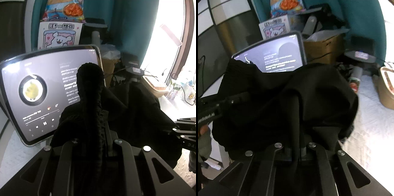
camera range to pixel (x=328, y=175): 3.6 centimetres
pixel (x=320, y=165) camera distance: 4.5 centimetres
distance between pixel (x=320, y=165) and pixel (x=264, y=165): 3.5 centimetres
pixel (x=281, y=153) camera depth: 6.3 centimetres
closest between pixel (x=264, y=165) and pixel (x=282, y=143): pixel (x=264, y=165)
